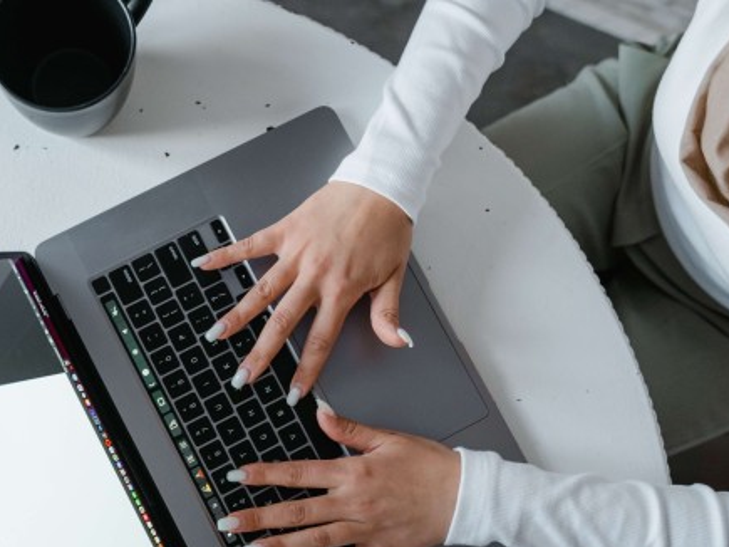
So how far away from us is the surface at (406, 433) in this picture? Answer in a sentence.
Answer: The surface at (406, 433) has a depth from the camera of 80.9cm.
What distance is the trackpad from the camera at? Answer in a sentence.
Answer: In this image, the depth of the trackpad is roughly 81.0cm.
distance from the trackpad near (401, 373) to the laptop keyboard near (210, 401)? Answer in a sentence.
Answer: Taking depth into account, the trackpad near (401, 373) and the laptop keyboard near (210, 401) are 13.1cm apart.
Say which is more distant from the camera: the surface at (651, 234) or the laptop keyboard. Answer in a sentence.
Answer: Of the pair the surface at (651, 234) and the laptop keyboard, the one farther out is the surface at (651, 234).
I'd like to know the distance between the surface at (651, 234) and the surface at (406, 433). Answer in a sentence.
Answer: Taking depth into account, the surface at (651, 234) and the surface at (406, 433) are 29.1cm apart.
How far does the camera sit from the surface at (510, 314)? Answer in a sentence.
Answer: The z-distance from the camera to the surface at (510, 314) is 82.8cm.
